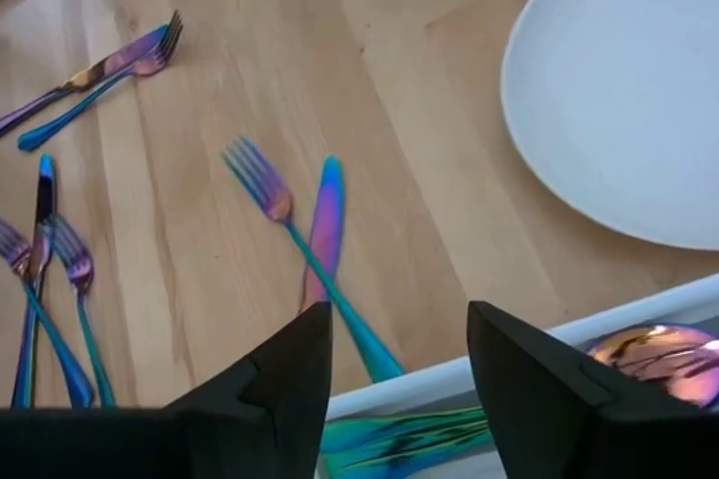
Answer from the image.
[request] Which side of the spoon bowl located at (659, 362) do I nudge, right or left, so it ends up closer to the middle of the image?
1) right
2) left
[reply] 1
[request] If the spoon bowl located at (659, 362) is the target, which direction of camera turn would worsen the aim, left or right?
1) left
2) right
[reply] 1
